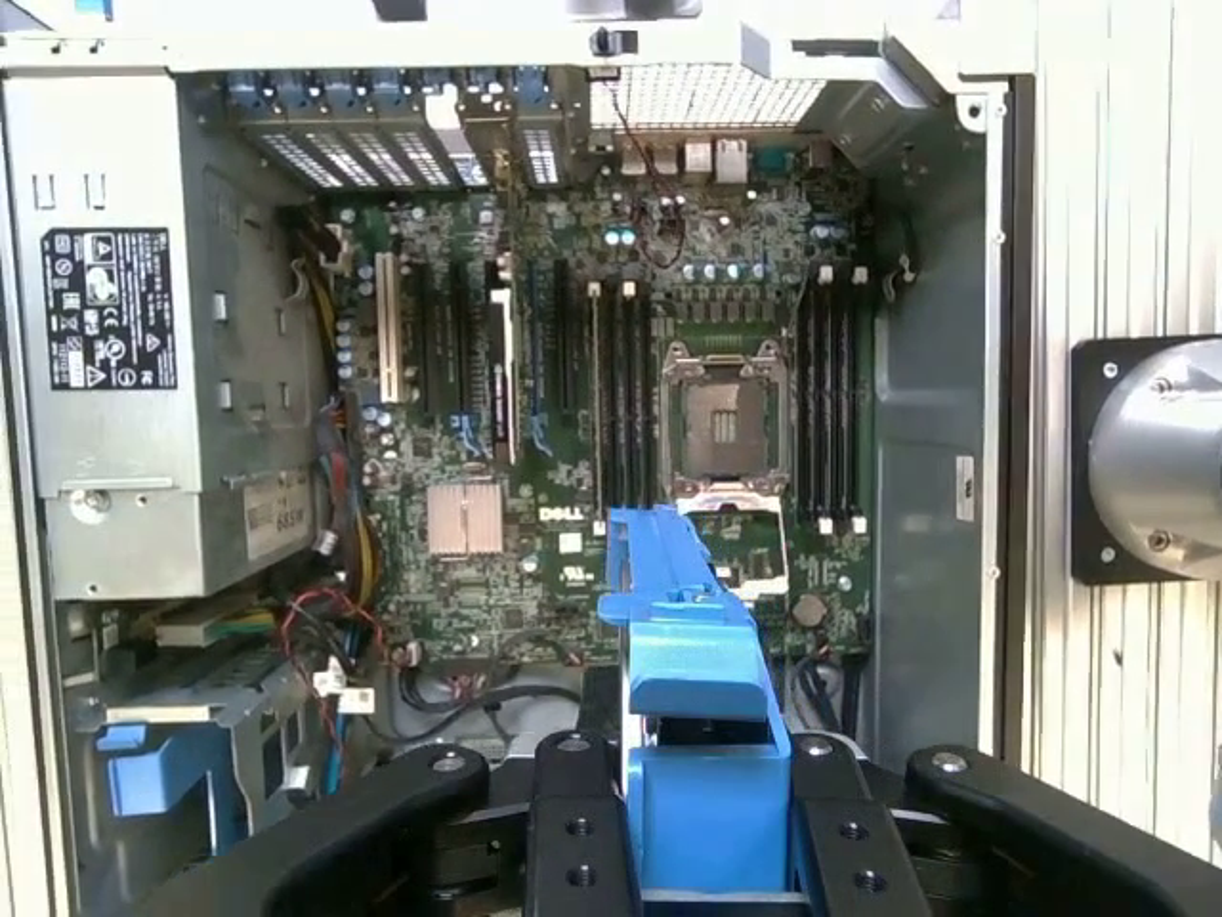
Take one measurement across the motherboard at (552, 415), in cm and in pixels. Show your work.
True span ~ 31.6 cm
Endpoints: (353, 428), (870, 396)
Span in pixels = sqrt((870 - 353)**2 + (428 - 396)**2) = 518 px
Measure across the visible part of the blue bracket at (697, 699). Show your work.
True span ~ 2.0 cm
Endpoints: (630, 710), (771, 689)
Span in pixels = sqrt((771 - 630)**2 + (710 - 689)**2) = 143 px
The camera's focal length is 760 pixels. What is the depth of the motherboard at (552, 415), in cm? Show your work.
Distance = focal length * true span / span in pixels = 760 * 31.6 / 518 = 46.4 cm
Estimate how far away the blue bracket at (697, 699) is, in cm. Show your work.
Distance = focal length * true span / span in pixels = 760 * 2.0 / 143 = 10.6 cm
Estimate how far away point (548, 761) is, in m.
0.11
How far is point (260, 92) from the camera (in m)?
0.33
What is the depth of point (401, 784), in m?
0.10
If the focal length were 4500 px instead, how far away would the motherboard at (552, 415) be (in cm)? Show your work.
Distance = focal length * true span / span in pixels = 4500 * 31.6 / 518 = 274.5 cm
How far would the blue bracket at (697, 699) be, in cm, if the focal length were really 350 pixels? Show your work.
Distance = focal length * true span / span in pixels = 350 * 2.0 / 143 = 4.9 cm
